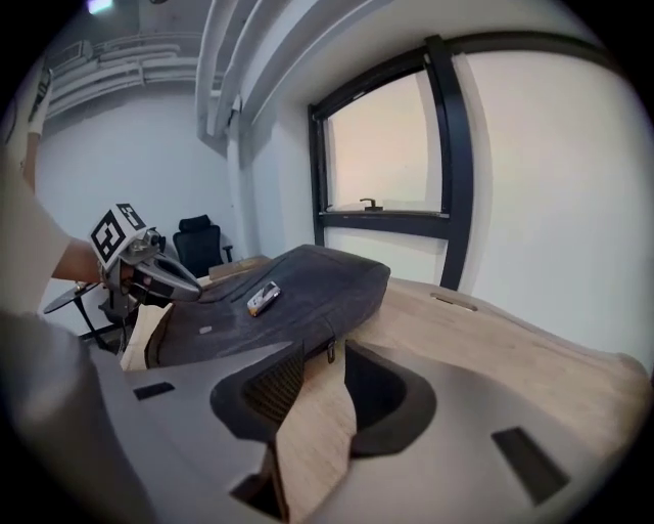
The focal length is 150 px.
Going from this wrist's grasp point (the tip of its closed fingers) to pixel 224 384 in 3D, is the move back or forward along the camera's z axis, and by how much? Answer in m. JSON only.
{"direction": "back", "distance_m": 0.060}

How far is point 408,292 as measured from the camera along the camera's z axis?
35.9 cm

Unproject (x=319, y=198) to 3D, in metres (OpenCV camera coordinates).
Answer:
(-0.050, -0.480, 1.053)

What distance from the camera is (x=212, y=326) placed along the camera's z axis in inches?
8.89

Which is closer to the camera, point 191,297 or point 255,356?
point 255,356

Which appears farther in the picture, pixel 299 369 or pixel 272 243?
pixel 272 243

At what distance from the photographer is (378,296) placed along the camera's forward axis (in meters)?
0.236

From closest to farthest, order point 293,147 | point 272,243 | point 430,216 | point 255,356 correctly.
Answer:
point 255,356, point 430,216, point 293,147, point 272,243

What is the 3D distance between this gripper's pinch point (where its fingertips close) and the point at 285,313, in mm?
139

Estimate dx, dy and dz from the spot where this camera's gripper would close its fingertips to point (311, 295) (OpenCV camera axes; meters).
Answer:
(-0.018, -0.002, 0.148)

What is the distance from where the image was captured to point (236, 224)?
134.3 centimetres

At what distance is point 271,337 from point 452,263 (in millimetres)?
644

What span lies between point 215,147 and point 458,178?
2161 millimetres

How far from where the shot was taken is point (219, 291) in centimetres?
32.4

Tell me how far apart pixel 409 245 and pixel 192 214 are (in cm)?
197.2

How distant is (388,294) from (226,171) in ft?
6.585

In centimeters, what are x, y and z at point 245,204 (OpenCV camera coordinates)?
(-79.2, -59.6, 135.7)

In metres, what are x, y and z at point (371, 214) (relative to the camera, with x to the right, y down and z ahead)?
(0.241, -0.270, 0.785)

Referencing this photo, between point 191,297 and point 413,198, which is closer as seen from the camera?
point 191,297

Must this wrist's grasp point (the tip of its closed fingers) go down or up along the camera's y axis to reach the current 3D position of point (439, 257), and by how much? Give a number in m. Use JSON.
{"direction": "up", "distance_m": 0.085}

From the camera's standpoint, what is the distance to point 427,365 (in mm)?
62

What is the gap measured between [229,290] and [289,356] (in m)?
0.328

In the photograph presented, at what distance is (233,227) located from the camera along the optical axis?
1.588 metres

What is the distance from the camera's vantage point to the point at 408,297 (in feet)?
1.113

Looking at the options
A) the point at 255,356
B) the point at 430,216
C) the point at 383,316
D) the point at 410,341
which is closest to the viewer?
the point at 255,356

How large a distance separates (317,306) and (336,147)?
1.091m

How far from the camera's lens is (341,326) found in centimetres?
18.2
